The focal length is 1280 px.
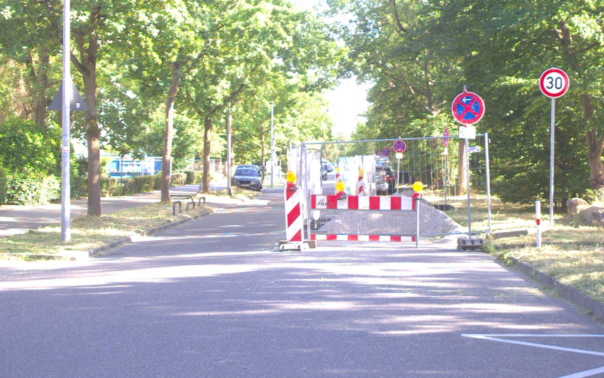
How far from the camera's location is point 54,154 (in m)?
48.8

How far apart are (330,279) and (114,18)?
1685cm

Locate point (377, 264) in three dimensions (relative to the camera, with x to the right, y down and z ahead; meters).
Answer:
(1.18, 1.16, 19.93)

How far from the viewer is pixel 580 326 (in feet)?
40.4

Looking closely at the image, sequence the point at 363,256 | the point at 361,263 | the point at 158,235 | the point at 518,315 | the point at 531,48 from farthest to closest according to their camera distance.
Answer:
1. the point at 531,48
2. the point at 158,235
3. the point at 363,256
4. the point at 361,263
5. the point at 518,315

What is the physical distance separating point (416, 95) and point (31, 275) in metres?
57.6

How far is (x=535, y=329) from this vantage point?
12073mm

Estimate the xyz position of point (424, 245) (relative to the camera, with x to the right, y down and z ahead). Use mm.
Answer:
(2388, 1093, 24960)

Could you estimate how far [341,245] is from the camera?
25.0 meters

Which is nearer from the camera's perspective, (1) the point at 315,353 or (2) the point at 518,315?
(1) the point at 315,353

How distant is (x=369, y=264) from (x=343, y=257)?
5.95ft

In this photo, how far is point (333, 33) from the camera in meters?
64.0

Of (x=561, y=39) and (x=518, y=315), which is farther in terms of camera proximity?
(x=561, y=39)

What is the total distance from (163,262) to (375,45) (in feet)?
138

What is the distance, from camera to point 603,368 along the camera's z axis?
32.3 feet

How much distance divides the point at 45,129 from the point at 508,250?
29.6 m

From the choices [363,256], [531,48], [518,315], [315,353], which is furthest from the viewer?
[531,48]

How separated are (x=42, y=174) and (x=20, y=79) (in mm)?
5322

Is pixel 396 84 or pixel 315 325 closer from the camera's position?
pixel 315 325

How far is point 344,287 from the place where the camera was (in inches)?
636

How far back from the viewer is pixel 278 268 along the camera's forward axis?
19.3 m

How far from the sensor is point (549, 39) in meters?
35.1

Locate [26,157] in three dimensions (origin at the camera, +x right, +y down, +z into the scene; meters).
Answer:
(-10.11, -1.14, 47.20)
